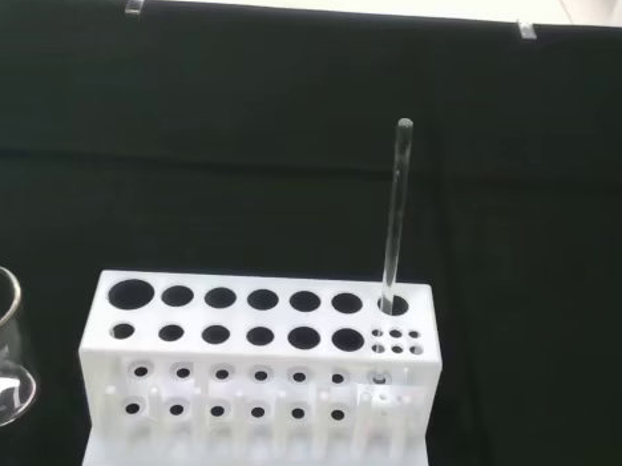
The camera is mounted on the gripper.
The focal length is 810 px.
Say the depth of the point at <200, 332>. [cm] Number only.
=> 52.2
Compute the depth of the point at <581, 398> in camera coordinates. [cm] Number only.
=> 61.1
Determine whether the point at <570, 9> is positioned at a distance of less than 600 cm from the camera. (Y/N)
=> Y
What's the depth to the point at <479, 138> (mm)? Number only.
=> 857
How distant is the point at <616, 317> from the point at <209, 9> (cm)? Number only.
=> 63.2
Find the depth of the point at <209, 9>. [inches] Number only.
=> 40.6
